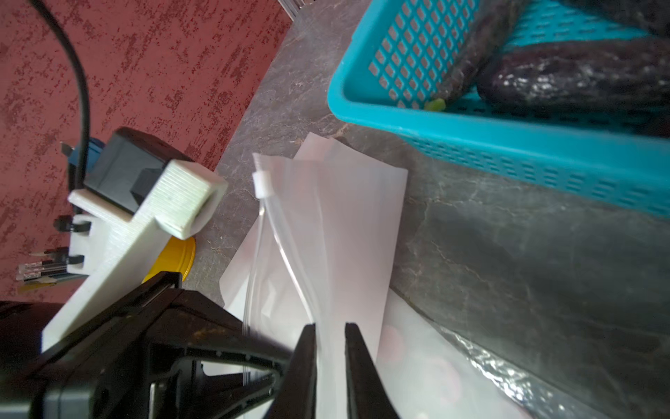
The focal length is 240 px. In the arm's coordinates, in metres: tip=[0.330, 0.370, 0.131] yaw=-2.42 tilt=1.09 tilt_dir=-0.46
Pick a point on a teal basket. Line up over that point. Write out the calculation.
Teal basket: at (471, 130)
Going straight down, the gripper lands at: (332, 339)
Offset right in the image: about 0.069 m
Offset up in the image: about 0.075 m
Image right, in the arm's axes = (cos(yaw), sin(yaw)) = (cos(-2.42), sin(-2.42)) = (-0.751, -0.661)
Image up, in the arm's axes = (-sin(yaw), cos(yaw)) = (0.661, -0.751)
Move = offset right * image right + offset up * image up = 0.069 * (-0.751, -0.661) + 0.075 * (0.661, -0.751) = (-0.002, -0.102) m
Target = tip + move = (0.330, 0.370) + (-0.002, -0.102) = (0.328, 0.268) m
Distance to move = sqrt((-0.002)^2 + (-0.102)^2) = 0.102 m
Lined up to begin with (within 0.02 m)? 0.102 >= 0.02, so no
